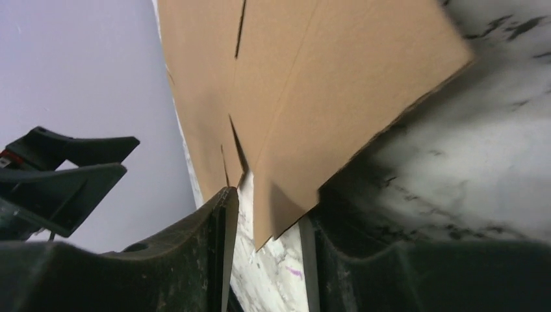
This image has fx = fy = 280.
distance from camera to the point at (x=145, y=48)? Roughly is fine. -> Approx. 0.65 m
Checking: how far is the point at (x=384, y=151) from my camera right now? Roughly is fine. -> Approx. 0.10 m
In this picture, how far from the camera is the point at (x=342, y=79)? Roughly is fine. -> Approx. 0.11 m
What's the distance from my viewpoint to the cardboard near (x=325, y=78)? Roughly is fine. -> Approx. 0.11 m
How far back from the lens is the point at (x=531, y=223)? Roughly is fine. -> Approx. 0.06 m
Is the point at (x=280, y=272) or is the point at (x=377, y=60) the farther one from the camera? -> The point at (x=280, y=272)
